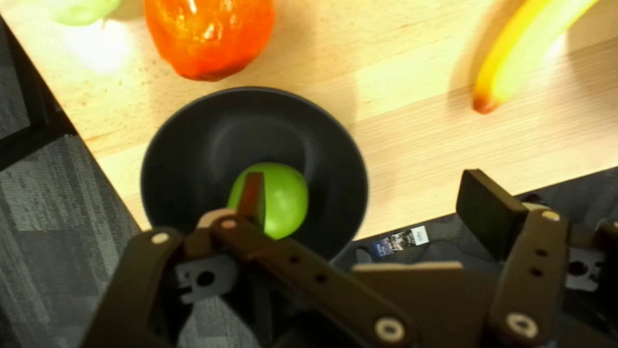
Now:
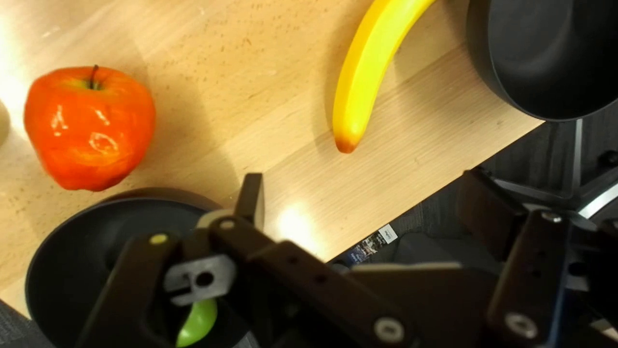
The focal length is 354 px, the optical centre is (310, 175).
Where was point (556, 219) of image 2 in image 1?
on the gripper
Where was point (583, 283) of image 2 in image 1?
on the gripper
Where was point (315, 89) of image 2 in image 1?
[470, 37]
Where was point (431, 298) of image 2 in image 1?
on the gripper
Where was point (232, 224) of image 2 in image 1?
on the gripper
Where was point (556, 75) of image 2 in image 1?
out of view
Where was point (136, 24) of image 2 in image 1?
out of view
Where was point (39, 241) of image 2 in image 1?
[152, 118]
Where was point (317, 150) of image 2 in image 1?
[446, 104]
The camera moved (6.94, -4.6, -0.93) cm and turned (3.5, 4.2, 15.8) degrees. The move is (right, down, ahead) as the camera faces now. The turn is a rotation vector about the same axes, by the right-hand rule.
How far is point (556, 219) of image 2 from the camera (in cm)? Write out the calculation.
Match in image 1: it moves with the camera, so can't triangulate
Depth by eye: about 11.5 cm
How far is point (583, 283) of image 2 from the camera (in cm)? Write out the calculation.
Match in image 1: it moves with the camera, so can't triangulate
Depth by eye: about 11.5 cm
